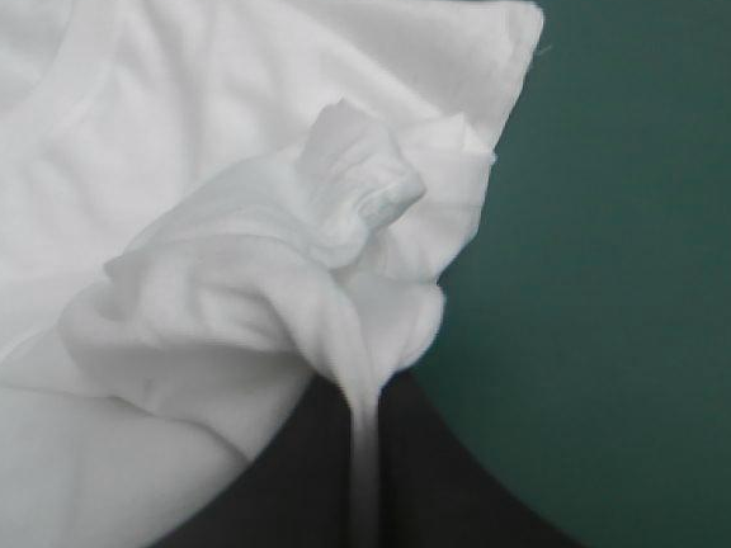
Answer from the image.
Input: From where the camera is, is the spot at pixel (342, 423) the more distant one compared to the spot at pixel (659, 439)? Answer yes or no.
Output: No.
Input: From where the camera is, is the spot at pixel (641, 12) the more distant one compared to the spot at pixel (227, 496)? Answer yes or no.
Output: Yes.
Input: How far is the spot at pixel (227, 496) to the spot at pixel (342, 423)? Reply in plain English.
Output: 2.3 centimetres
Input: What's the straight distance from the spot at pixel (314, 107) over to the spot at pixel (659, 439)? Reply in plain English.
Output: Estimated: 19.5 centimetres.
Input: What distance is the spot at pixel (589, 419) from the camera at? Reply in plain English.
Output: The spot at pixel (589, 419) sits about 26.1 centimetres away.
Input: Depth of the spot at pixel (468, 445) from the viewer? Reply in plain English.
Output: 26.2 centimetres.
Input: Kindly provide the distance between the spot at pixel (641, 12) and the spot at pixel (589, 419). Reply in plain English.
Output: Best guess: 17.1 centimetres.
